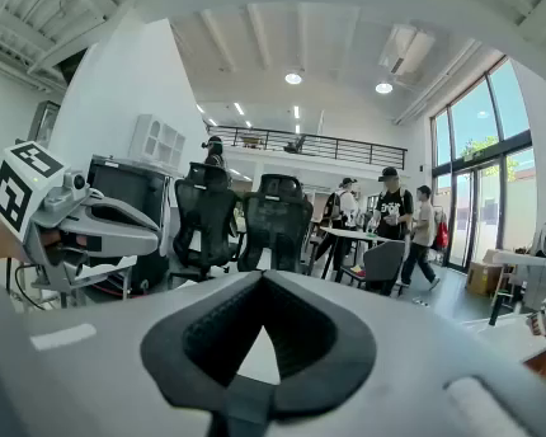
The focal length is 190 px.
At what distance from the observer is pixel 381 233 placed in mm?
2229

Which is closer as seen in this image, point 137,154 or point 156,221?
point 156,221

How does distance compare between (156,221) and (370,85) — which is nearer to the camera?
(156,221)

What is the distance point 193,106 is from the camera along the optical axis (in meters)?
3.437

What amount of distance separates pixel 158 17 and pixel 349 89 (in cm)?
647.2

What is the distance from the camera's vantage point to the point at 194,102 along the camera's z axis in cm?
342.7

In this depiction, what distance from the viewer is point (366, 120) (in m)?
5.797

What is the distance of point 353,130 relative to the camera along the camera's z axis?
5911 mm

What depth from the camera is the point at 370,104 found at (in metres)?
5.549

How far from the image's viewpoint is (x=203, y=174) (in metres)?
1.240

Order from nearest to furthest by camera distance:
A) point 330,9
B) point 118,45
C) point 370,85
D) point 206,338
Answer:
point 206,338 < point 118,45 < point 330,9 < point 370,85

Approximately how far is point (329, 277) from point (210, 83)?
23.233 feet

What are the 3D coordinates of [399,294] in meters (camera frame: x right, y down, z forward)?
(1.629, 1.042, 2.270)

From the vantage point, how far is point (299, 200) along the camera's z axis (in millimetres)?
1227

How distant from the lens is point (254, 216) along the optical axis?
1.371 meters

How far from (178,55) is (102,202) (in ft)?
12.614

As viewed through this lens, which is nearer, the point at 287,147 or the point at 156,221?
the point at 156,221

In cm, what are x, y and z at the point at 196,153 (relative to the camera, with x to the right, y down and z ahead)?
(-174.3, -143.1, 393.7)

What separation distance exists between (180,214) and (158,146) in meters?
1.835

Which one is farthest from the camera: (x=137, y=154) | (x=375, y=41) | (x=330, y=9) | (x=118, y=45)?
(x=375, y=41)

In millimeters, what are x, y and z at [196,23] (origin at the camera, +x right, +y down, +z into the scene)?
(-2192, -5393, 3424)

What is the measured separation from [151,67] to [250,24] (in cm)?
373.2

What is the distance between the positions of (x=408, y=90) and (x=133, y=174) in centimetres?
754.0
